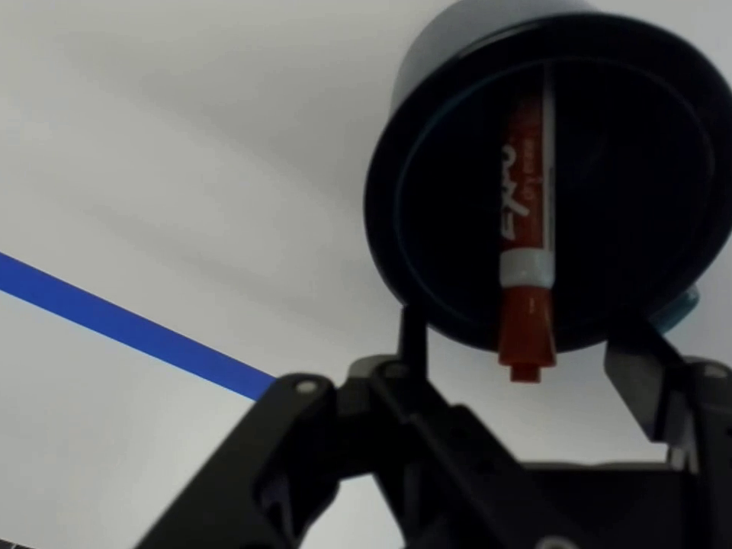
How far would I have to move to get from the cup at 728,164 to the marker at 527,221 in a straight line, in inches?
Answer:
That's roughly 2.1 in.
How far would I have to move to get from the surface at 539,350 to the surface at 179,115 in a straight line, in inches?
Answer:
That's roughly 6.8 in.
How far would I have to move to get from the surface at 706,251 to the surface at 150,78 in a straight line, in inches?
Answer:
That's roughly 8.2 in.
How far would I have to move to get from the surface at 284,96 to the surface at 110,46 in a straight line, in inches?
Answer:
That's roughly 2.6 in.
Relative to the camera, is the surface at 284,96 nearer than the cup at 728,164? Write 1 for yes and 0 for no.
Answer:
0
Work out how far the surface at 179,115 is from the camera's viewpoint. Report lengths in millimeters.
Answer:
It's roughly 234 mm from the lens.
